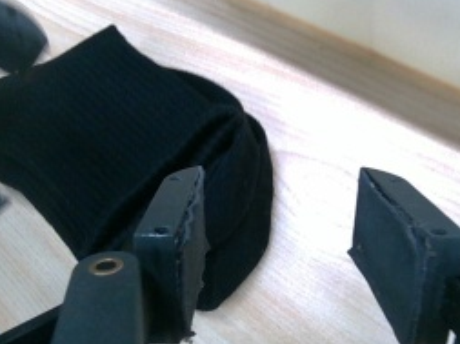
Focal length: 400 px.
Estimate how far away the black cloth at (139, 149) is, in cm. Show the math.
True size ≈ 8.9 cm
Opposite edges: (61, 235), (204, 80)
Size in pixels = √((204 − 61)² + (235 − 80)²) = 211 px
Distance = focal length × true size / size in pixels = 400 × 8.9 / 211 = 16.9 cm
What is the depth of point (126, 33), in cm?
22.3
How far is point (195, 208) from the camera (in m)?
0.082
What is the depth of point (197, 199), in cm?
8.4
